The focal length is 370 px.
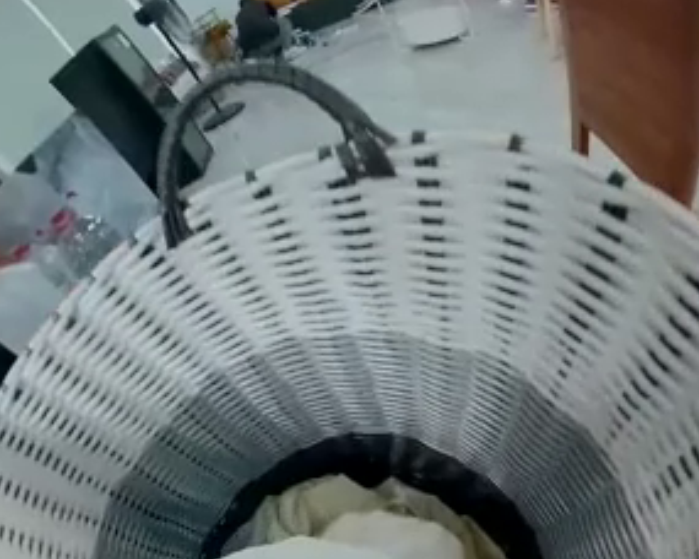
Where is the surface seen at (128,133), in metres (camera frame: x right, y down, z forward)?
(-1.205, -0.965, 2.058)

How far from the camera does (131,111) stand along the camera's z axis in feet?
6.499

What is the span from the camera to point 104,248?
42.49 inches

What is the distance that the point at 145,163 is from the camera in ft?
7.204

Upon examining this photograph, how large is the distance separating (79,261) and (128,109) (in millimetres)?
1371

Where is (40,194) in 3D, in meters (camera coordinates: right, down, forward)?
(-1.049, -0.405, 1.108)

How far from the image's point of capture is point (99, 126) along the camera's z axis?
6.520 ft

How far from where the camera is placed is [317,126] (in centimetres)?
220.6

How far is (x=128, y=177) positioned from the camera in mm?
1592

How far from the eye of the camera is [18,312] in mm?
734

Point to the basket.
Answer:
(597,400)

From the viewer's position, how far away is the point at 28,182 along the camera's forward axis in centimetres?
107.9
